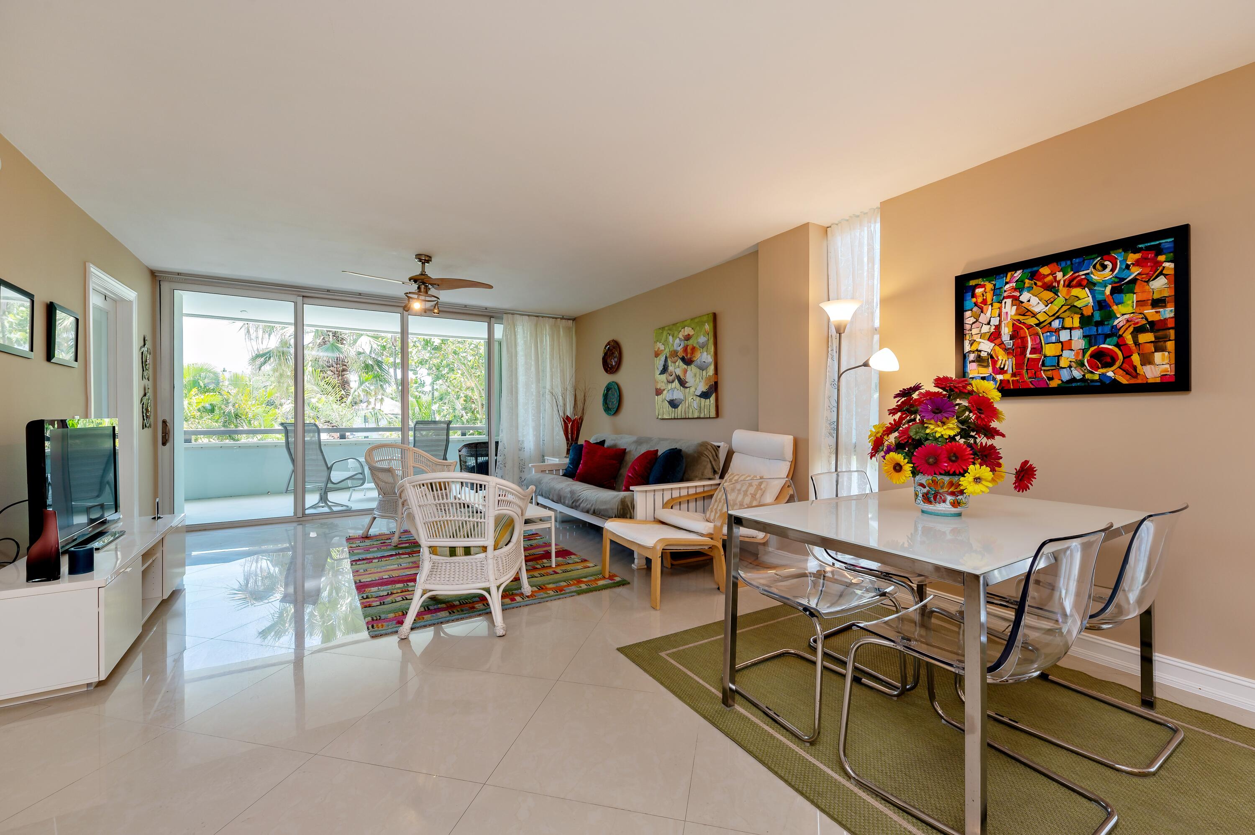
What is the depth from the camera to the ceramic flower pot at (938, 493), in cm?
188.0
